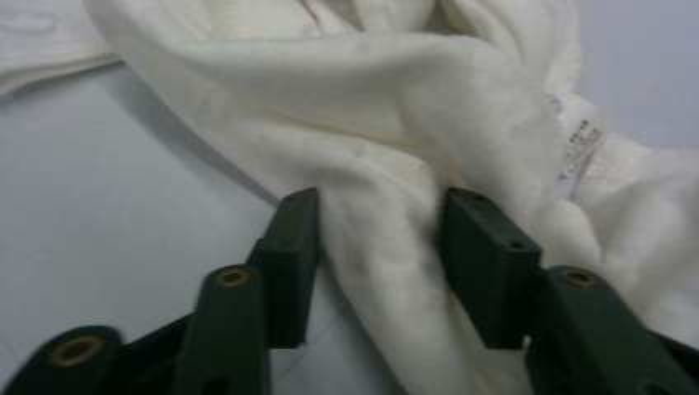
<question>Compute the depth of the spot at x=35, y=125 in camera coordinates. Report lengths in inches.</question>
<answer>~5 inches</answer>
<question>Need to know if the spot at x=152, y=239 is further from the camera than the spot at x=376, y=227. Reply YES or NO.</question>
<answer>YES</answer>
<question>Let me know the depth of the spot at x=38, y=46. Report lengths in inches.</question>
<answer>~5 inches</answer>
